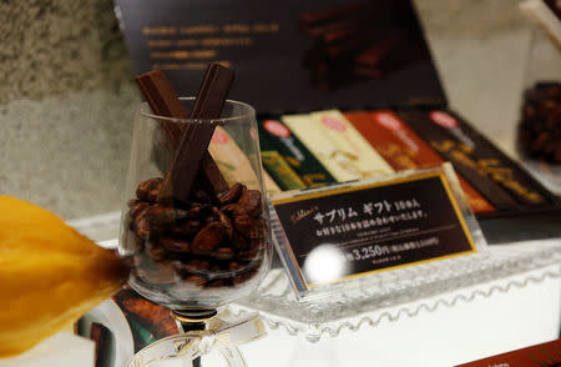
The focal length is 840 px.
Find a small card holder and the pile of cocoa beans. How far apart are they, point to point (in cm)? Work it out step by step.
Small card holder: at (370, 229), depth: about 49.3 cm
Pile of cocoa beans: at (197, 236), depth: about 36.2 cm
Gap in the image plane: about 8.9 cm
Depth gap = 49.3 - 36.2 = 13.1 cm
Distance = sqrt(gap in the image plane^2 + depth gap^2) = sqrt(8.9^2 + 13.1^2) = 15.8 cm
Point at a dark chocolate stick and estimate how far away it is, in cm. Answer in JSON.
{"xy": [198, 137], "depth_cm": 37.1}
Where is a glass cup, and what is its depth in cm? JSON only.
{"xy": [196, 225], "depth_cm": 36.3}
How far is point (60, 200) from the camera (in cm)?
59.6
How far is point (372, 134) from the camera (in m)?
0.601
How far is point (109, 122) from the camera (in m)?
0.604
